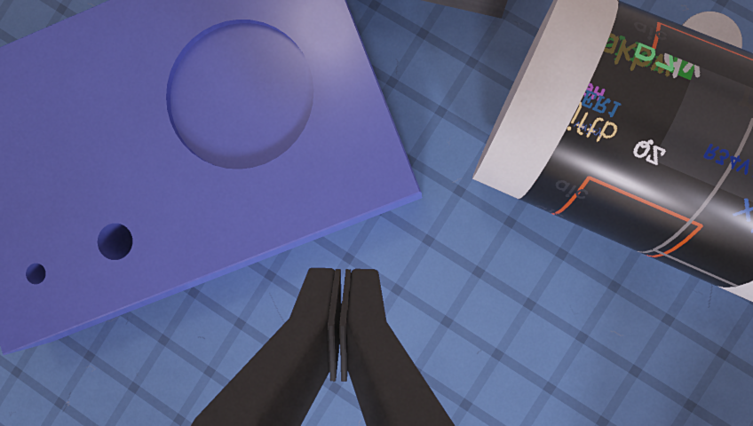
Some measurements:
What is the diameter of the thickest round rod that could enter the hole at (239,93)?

Approx. 0.049 metres.

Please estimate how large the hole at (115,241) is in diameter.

Approx. 0.012 metres.

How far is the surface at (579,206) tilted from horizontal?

Approx. 65 degrees.

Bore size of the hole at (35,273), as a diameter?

Approx. 0.007 metres.

